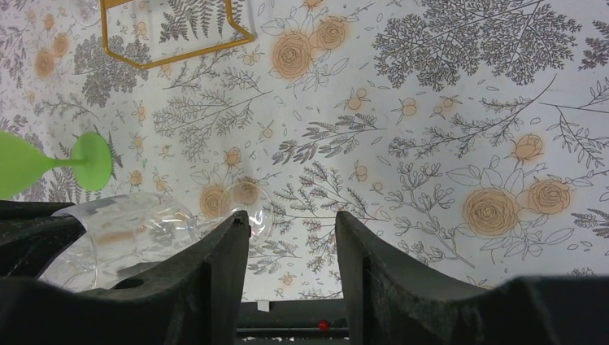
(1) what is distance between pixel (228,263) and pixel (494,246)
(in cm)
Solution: approximately 25.1 cm
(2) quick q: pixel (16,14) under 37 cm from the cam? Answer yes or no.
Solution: no
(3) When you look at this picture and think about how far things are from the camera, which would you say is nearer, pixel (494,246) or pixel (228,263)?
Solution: pixel (228,263)
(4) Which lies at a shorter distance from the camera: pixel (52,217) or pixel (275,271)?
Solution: pixel (52,217)
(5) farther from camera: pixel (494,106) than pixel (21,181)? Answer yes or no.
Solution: no
